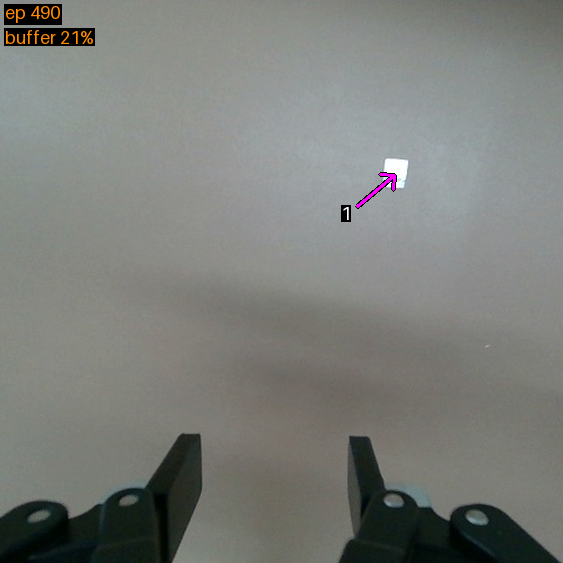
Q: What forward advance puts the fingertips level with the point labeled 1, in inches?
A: 13.9 inches
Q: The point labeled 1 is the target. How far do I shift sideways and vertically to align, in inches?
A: right: 4.4 inches, then up: 6.1 inches
